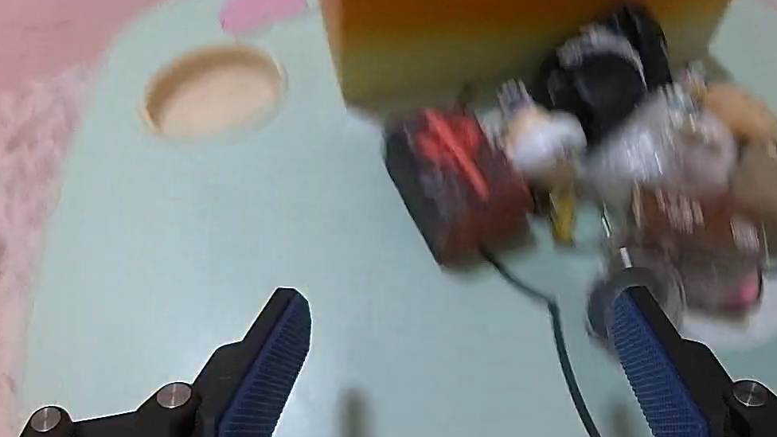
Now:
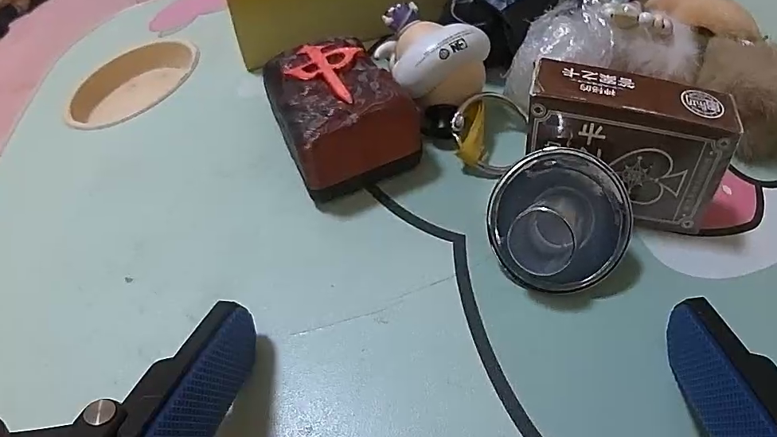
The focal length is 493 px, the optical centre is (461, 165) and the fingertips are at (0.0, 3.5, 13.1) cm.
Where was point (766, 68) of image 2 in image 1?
out of view
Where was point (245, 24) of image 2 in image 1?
[355, 70]
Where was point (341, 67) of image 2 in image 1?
[470, 150]
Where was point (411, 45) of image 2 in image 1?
[527, 137]
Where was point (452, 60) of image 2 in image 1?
[562, 157]
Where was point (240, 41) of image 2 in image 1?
[341, 80]
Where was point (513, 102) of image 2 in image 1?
[597, 189]
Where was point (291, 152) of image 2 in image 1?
[415, 217]
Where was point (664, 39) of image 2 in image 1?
[715, 152]
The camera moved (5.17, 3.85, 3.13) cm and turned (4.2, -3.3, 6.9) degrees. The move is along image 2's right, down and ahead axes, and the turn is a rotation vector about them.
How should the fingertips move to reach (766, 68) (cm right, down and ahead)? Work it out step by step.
Same point in image 1: out of view, so can't triangulate
Estimated depth ≈ 14.9 cm
Right of the camera ≈ 10.9 cm
Down from the camera ≈ -3.5 cm
From the fingertips = (right, down, depth) - fingertips = (10.9, -3.5, 14.9) - (0.0, 3.5, 13.1) = (10.9, -7.0, 1.8) cm
Is that point where the fingertips would close? no
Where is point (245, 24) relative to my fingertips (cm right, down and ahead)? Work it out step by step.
Same point in image 1: (355, 70)
Lens distortion: too large to triangulate
Estimated depth ≈ 18.9 cm
Right of the camera ≈ -9.2 cm
Down from the camera ≈ -6.0 cm
From the fingertips = (right, down, depth) - fingertips = (-9.2, -6.0, 18.9) - (0.0, 3.5, 13.1) = (-9.2, -9.5, 5.8) cm
Is that point where the fingertips would close? no
